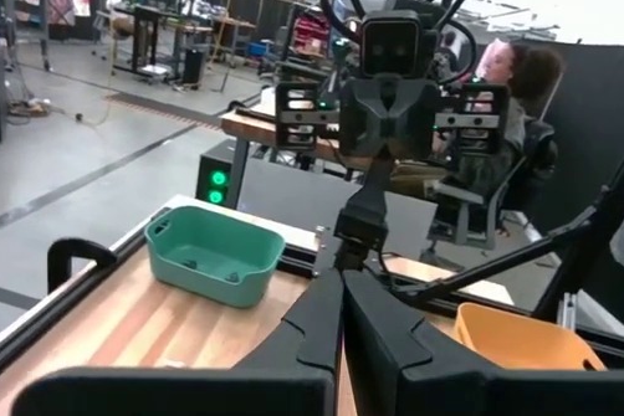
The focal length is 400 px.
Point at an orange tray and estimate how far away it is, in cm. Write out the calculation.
Location: (526, 342)
Edge pixels: (455, 327), (603, 364)
Apparent size = √((603 − 455)² + (364 − 327)²) = 153 px
Actual size ≈ 22.4 cm
Depth = focal length × actual size / apparent size = 400 × 22.4 / 153 = 58.6 cm
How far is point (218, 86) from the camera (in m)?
5.81
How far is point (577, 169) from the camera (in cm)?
309.1
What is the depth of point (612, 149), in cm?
283.9
